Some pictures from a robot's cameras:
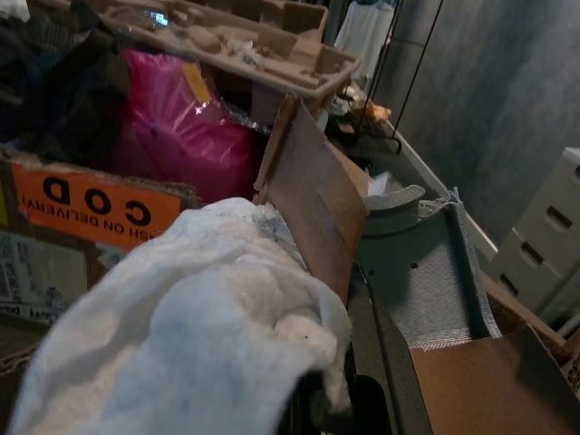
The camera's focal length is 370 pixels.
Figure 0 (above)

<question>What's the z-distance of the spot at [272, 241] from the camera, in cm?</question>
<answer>9.9 cm.</answer>
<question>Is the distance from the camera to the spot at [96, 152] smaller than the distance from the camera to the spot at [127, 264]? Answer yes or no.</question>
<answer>No.</answer>
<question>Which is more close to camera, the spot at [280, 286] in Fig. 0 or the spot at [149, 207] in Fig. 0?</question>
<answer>The spot at [280, 286] in Fig. 0.</answer>
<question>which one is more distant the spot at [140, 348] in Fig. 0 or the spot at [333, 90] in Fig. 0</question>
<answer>The spot at [333, 90] in Fig. 0.</answer>
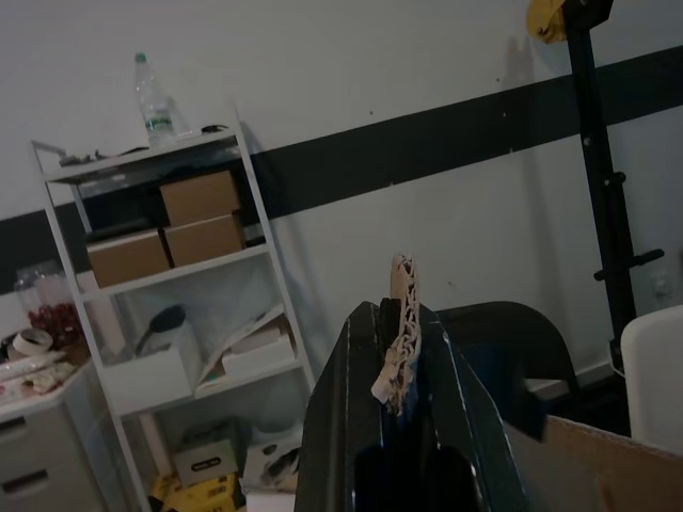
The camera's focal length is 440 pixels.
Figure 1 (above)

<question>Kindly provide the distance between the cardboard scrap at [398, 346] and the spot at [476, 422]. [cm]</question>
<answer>1.8 cm.</answer>
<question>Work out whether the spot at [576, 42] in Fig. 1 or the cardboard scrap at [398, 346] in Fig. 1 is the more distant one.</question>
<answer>The spot at [576, 42] in Fig. 1.</answer>
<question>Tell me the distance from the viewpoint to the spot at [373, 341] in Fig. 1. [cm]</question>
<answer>8.3 cm.</answer>
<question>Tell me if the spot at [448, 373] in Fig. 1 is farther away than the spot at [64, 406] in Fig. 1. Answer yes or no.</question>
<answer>No.</answer>
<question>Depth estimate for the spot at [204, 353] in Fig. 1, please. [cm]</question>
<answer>147.4 cm.</answer>
